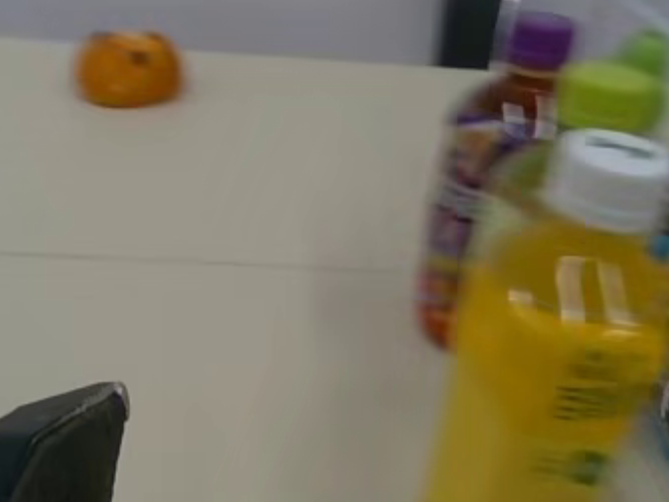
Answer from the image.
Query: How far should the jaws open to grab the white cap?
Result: 3.0 centimetres
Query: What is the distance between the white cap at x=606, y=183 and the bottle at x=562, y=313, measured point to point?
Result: 3.4 centimetres
